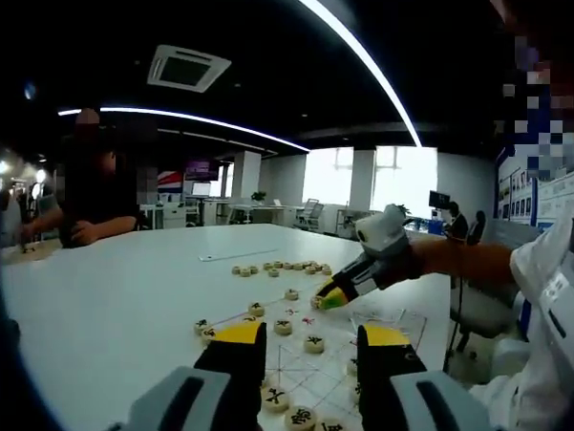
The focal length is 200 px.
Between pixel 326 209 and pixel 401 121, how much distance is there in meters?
2.98

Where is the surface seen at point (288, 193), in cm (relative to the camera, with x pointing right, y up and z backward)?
(5.7, 70.1, -644.0)

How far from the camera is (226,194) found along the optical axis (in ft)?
21.98

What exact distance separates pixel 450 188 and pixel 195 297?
4856mm

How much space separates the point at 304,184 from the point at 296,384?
6.07 metres

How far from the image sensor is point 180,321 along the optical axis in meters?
0.24

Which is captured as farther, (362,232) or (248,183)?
(248,183)

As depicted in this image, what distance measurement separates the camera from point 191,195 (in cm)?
322.9

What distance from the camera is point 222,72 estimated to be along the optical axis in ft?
6.38

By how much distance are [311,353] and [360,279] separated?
137 millimetres

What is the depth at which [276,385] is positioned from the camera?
0.15 meters

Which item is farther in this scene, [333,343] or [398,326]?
[398,326]

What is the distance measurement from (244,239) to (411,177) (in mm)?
4510

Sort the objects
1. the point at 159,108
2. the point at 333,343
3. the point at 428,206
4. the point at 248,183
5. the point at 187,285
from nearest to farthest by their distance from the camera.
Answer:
the point at 333,343
the point at 187,285
the point at 159,108
the point at 428,206
the point at 248,183

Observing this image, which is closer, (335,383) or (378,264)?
(335,383)

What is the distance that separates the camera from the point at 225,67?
1.85m

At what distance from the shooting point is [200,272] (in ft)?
1.44

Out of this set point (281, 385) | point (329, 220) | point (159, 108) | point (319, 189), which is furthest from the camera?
point (319, 189)

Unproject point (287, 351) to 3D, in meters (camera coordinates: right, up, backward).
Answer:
(-0.003, -0.164, -0.206)

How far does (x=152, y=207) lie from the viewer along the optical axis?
2.72 metres

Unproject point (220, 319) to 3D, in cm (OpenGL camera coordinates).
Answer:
(-10.4, -15.4, -26.4)

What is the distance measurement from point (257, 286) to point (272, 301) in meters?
0.07

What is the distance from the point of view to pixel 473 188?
9.641ft
